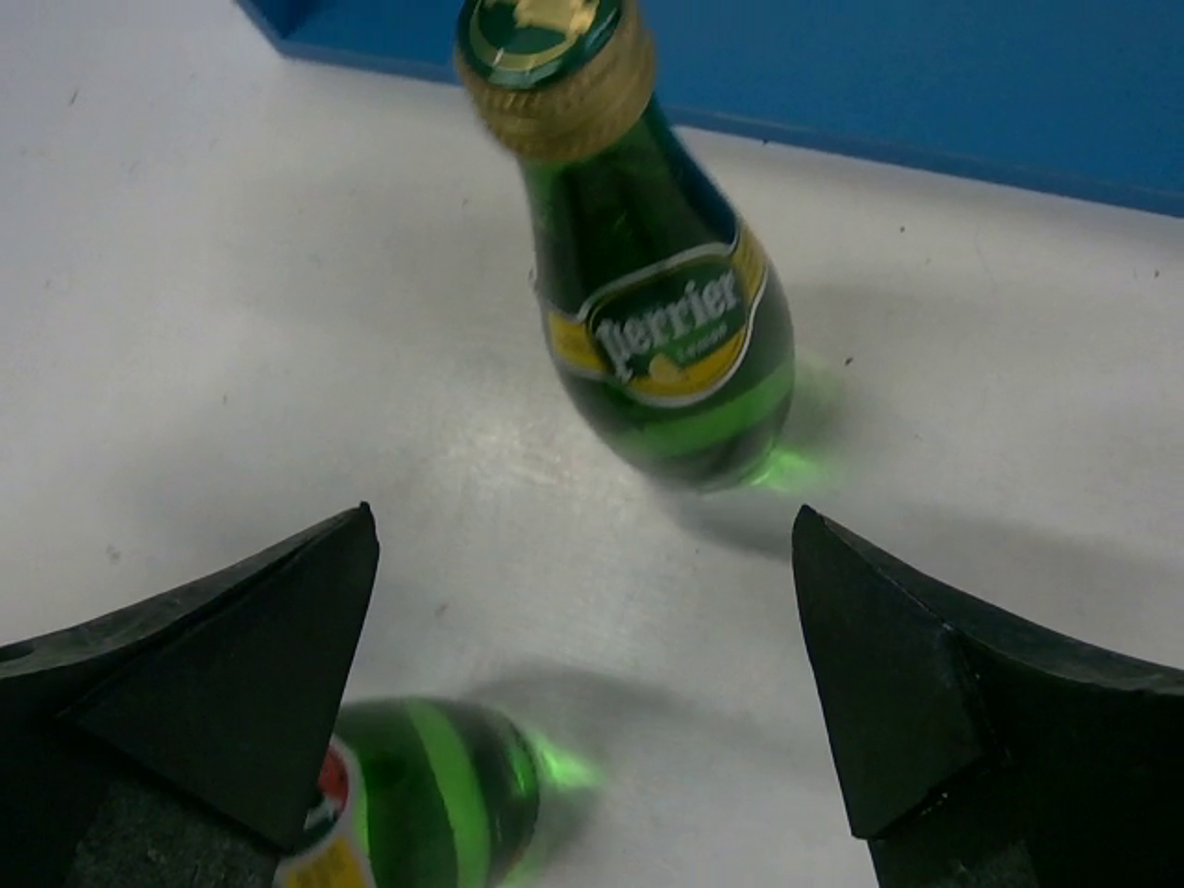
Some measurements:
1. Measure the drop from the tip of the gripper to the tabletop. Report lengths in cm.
approximately 11.8 cm
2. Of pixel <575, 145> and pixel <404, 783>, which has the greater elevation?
pixel <575, 145>
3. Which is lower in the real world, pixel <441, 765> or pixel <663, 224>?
pixel <441, 765>
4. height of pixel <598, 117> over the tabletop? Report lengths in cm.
approximately 17.6 cm
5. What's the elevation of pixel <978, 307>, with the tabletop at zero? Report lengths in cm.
approximately 0.0 cm
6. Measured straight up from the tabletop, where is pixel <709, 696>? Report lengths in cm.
approximately 0.0 cm
